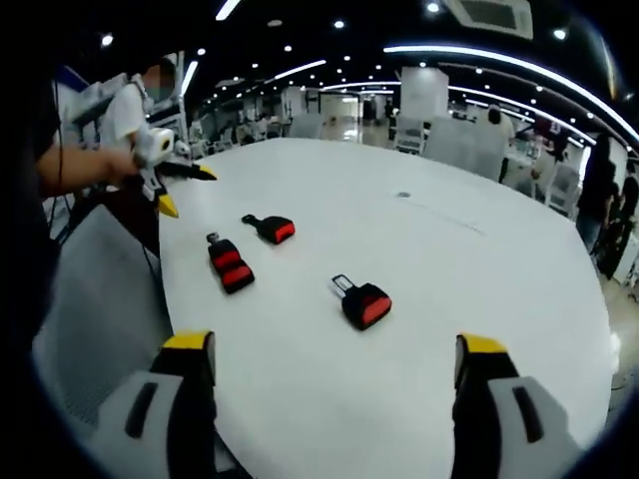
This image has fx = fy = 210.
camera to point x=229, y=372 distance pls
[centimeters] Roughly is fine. 19 cm
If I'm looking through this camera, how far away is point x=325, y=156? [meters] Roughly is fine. 0.97 m
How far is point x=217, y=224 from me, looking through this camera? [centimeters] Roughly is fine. 47 cm
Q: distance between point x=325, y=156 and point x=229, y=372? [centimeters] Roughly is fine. 98 cm
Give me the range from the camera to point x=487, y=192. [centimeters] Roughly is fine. 61 cm
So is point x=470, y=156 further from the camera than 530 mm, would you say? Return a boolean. true
